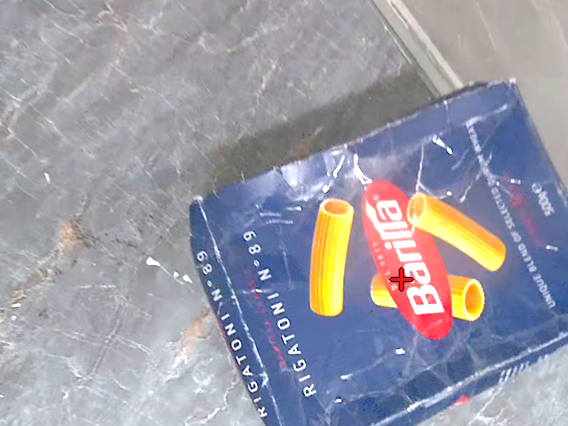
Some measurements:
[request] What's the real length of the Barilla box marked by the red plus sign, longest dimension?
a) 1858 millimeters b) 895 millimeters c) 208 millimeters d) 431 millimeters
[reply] c) 208 millimeters
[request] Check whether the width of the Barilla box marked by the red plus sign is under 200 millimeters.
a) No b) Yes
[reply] b) Yes
